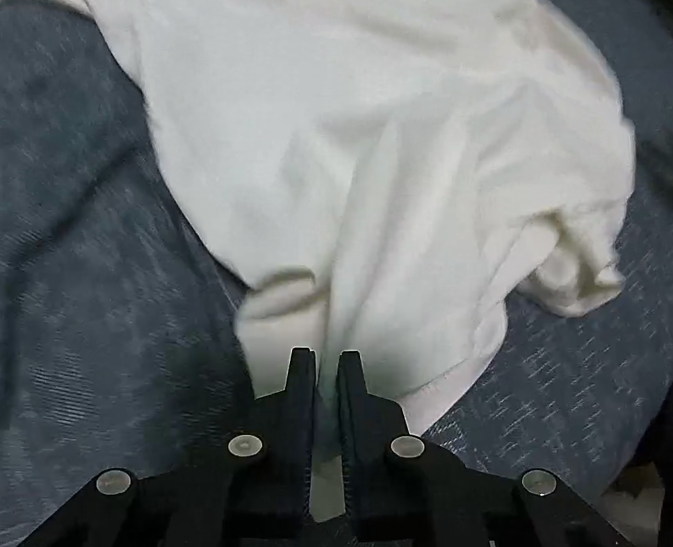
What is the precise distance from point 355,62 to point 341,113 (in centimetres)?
4.1

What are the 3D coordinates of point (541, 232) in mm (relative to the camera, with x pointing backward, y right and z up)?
(-207, 107, 20)

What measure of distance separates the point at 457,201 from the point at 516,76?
0.126 metres

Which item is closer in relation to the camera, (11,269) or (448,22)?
(11,269)

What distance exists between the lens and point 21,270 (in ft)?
0.467

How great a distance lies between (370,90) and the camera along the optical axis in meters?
0.206

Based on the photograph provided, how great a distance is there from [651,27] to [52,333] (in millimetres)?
750

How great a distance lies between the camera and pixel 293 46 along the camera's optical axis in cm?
20.6

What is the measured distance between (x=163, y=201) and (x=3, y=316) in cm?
8.6

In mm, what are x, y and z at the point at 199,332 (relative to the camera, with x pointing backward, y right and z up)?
(-157, -52, -23)

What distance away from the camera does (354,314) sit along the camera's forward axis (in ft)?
0.505

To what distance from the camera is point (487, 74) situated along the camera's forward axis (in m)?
0.237

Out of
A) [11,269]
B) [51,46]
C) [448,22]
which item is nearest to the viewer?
[11,269]

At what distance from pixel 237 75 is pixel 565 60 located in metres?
0.253

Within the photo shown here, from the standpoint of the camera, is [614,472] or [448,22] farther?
[448,22]

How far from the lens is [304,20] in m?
0.217

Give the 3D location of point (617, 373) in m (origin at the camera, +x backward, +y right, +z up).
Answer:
(-0.211, 0.166, -0.061)

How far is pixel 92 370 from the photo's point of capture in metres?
0.140

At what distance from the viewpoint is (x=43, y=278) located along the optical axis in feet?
0.474

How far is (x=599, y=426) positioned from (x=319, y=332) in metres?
0.170

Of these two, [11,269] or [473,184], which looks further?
[473,184]

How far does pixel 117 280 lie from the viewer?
154 mm

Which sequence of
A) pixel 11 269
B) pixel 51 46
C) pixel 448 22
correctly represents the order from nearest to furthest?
pixel 11 269 < pixel 51 46 < pixel 448 22
